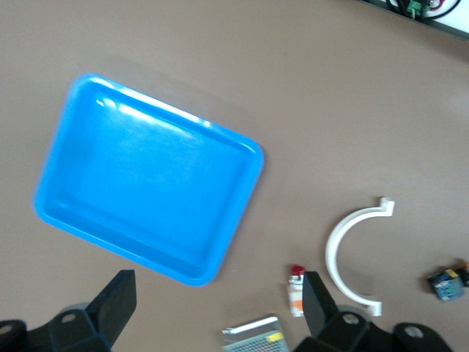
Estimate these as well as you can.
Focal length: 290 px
**Question:** is the blue plastic tray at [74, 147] on the gripper's right side
a. No
b. Yes
**Answer:** a. No

**Question:** What is the vertical displacement of the blue plastic tray from the gripper axis in the gripper's own frame?
a. 89 millimeters up
b. 89 millimeters down
**Answer:** a. 89 millimeters up

